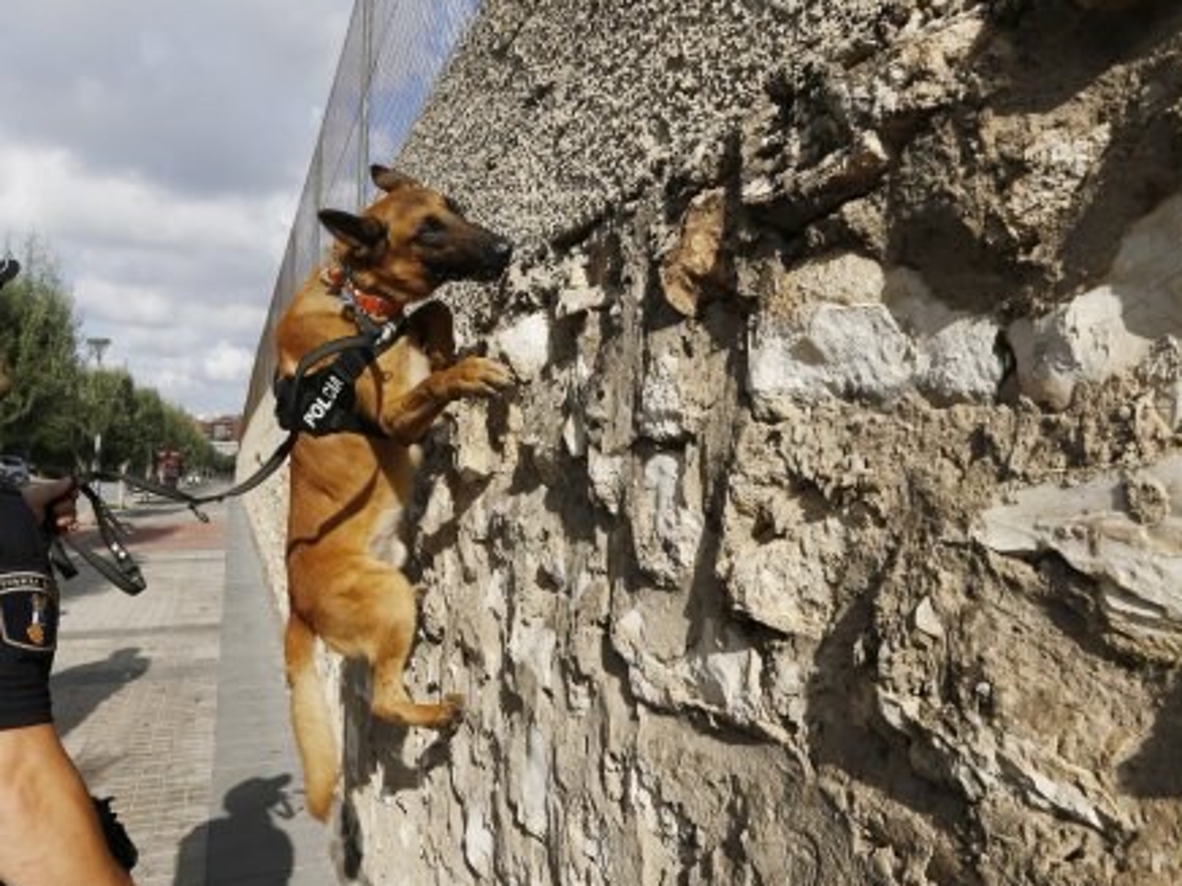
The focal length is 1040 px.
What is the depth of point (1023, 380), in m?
0.72
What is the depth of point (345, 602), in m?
1.75
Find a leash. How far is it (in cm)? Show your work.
Pixel: (294, 413)
Edges: (63, 575), (405, 329)
Span in pixels = sqrt((405 - 63)^2 + (575 - 329)^2) = 421 px
Real span: about 62.3 cm
Distance = focal length * real span / span in pixels = 1040 * 62.3 / 421 = 153.9 cm
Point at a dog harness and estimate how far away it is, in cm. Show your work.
Pixel: (337, 377)
Edges: (296, 432), (397, 315)
Span in pixels = sqrt((397 - 296)^2 + (432 - 315)^2) = 155 px
Real span: about 22.7 cm
Distance = focal length * real span / span in pixels = 1040 * 22.7 / 155 = 152.3 cm
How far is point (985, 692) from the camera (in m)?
0.70
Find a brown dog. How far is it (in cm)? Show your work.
Pixel: (386, 464)
Edges: (321, 816), (408, 177)
Span in pixels = sqrt((408 - 321)^2 + (816 - 177)^2) = 645 px
Real span: about 107.0 cm
Distance = focal length * real span / span in pixels = 1040 * 107.0 / 645 = 172.5 cm
